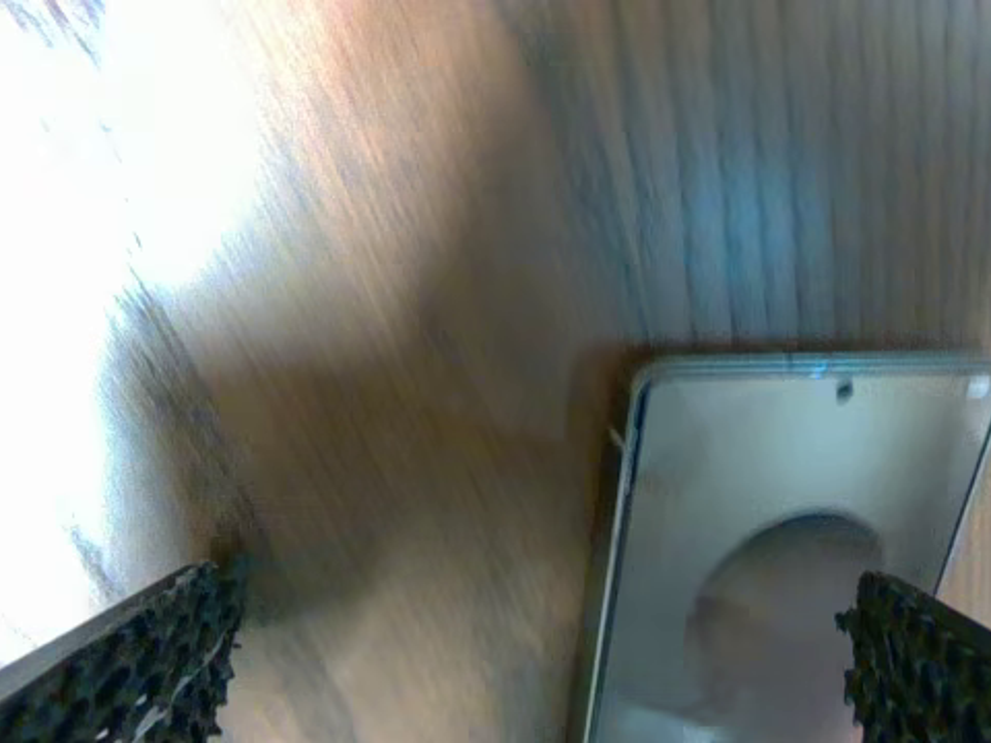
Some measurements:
1. Which way to the phone at (797, 525) from the tool tip, left or right?
right
2. Where along the depth axis is the phone at (797, 525), counting from the camera, in mm? A rough figure will do. Digits only.
134
